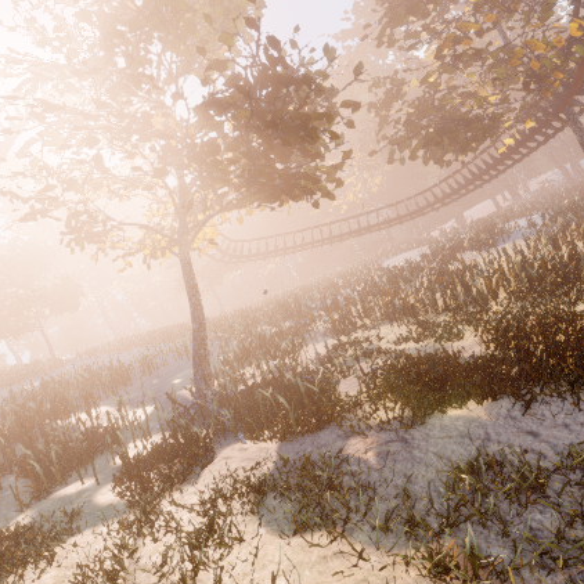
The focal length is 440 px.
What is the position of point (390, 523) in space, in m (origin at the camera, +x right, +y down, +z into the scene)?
(1.24, 3.01, 5.96)

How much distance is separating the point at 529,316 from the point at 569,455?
7200 mm

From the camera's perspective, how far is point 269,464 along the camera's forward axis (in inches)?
352

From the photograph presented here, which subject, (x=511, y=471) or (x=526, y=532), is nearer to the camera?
(x=526, y=532)

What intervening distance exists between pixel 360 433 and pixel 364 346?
7080 millimetres

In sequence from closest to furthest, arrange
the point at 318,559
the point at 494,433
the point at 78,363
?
1. the point at 318,559
2. the point at 494,433
3. the point at 78,363

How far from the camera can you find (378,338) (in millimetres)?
17018

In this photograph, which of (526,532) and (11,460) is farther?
(11,460)

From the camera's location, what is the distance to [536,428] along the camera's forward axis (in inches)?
286

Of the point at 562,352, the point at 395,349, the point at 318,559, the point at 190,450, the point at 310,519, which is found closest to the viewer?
the point at 318,559

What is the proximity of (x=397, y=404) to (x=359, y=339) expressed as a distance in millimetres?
7657

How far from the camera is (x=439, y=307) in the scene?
18.4 metres

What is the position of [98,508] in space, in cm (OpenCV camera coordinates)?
(-416, 462, 908)

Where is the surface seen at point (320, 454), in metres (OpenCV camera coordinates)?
(0.46, 2.99, 8.28)

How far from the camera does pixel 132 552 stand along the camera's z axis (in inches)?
273

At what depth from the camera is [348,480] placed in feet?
24.3

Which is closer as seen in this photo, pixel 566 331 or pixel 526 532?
pixel 526 532

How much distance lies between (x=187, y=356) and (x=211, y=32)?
49.4ft

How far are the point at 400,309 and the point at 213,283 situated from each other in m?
32.3

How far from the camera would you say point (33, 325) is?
42.2 meters

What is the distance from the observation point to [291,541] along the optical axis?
6201mm

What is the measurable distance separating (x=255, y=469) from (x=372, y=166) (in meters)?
51.3

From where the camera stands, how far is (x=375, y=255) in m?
57.4
